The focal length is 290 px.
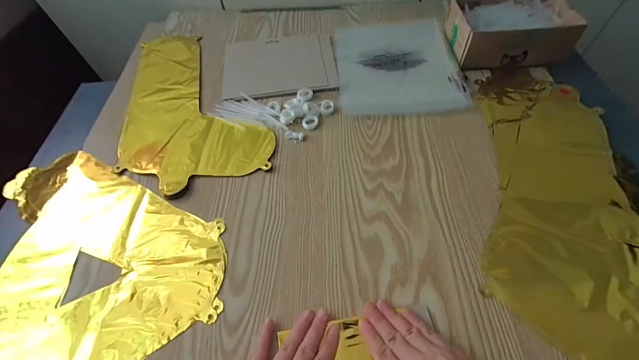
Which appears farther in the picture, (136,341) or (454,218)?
(454,218)

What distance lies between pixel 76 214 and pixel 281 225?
0.331m

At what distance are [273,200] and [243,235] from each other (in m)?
0.063

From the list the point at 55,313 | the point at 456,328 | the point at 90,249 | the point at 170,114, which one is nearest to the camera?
the point at 456,328

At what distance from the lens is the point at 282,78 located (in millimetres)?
551

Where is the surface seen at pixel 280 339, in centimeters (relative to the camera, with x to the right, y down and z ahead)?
(-4.2, 16.9, 30.9)

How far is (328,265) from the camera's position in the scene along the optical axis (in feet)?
1.159

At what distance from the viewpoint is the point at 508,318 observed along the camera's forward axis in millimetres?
310

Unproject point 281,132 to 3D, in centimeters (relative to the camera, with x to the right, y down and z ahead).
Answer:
(-6.2, -7.8, 47.6)

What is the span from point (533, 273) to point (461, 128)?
22.4 centimetres

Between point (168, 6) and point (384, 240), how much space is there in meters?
1.370

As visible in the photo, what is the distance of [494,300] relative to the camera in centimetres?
32.2

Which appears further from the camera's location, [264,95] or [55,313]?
[264,95]

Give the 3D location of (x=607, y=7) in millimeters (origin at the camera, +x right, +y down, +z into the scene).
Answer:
(711, -425, 718)

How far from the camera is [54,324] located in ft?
1.113

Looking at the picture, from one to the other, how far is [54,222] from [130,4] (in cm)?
103.2

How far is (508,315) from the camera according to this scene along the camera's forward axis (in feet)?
1.022

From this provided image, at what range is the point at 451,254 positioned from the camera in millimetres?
351

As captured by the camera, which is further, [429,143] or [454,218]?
[429,143]

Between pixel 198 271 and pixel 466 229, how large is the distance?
33.8 cm

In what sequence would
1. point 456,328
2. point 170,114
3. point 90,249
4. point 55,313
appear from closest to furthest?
point 456,328, point 55,313, point 90,249, point 170,114

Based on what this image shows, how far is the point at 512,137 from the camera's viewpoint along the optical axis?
1.456 feet

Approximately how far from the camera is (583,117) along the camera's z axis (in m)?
0.446
